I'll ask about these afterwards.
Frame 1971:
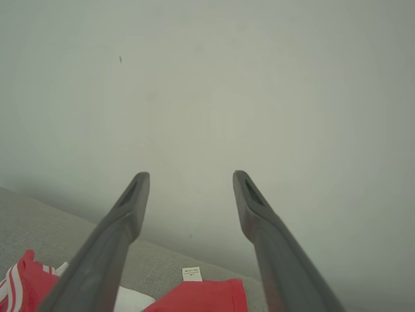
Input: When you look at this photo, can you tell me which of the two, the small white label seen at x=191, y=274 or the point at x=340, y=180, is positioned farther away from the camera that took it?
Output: the point at x=340, y=180
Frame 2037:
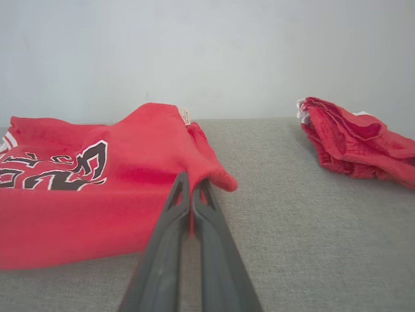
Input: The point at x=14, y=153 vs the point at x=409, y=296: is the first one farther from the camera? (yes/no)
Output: yes
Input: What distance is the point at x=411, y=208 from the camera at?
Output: around 22.1 centimeters
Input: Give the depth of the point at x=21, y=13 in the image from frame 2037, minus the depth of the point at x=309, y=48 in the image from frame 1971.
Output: 16.2 centimeters
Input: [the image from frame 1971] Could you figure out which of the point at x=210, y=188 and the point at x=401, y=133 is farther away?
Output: the point at x=210, y=188
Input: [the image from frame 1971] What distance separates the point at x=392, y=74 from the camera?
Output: around 26.7 centimeters
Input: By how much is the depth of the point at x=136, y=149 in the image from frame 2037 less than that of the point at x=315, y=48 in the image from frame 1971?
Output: 7.8 centimeters
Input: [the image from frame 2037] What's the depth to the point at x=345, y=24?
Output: around 45.3 centimeters
